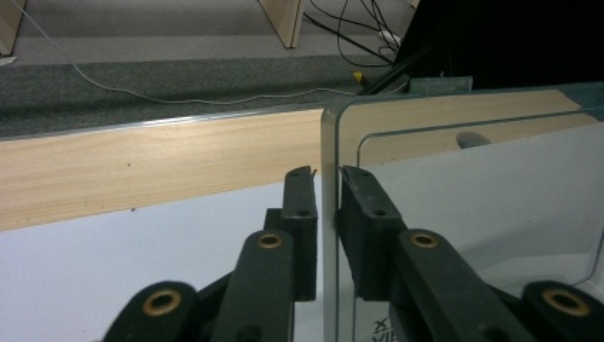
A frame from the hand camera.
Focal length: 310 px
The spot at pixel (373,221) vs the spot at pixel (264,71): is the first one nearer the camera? Yep
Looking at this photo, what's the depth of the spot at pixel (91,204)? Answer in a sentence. From the lens, the spot at pixel (91,204) is about 22.9 centimeters away.
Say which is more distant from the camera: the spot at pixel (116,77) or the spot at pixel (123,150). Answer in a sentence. Measured from the camera, the farther of the spot at pixel (116,77) and the spot at pixel (123,150) is the spot at pixel (116,77).
